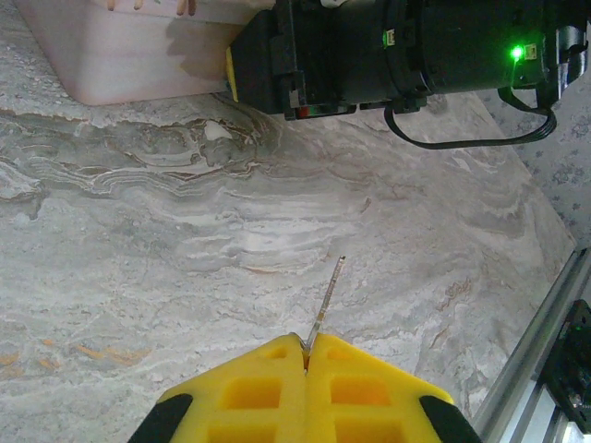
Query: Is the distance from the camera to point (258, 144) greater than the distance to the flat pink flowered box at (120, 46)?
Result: Yes.
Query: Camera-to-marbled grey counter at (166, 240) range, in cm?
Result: Somewhere near 21.5 centimetres.
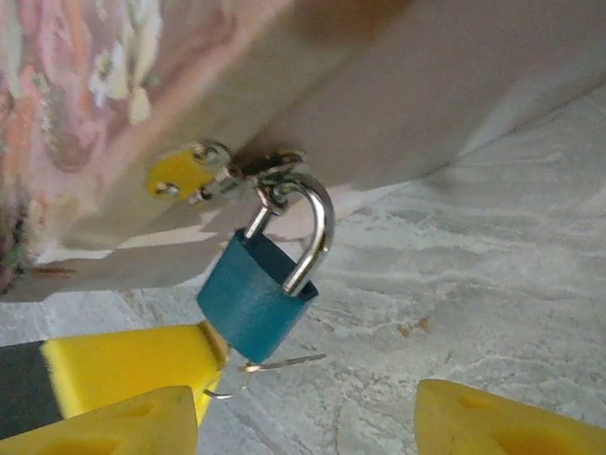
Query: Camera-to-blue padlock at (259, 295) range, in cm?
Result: Somewhere near 10.5 centimetres.
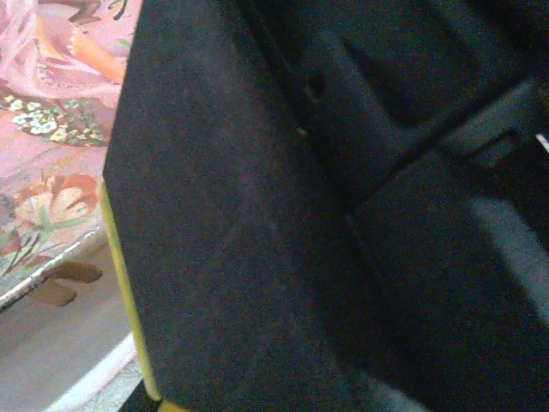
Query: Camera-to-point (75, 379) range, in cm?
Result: Somewhere near 13.3 centimetres.
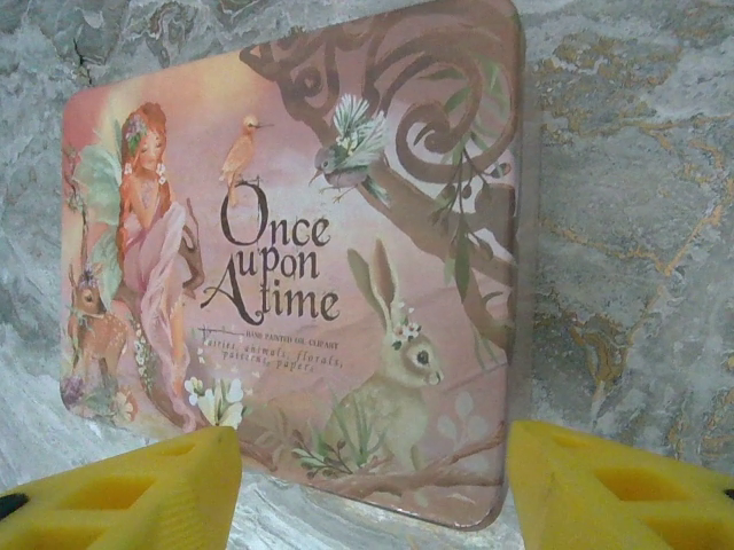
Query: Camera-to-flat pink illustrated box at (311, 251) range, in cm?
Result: Somewhere near 17.3 centimetres.
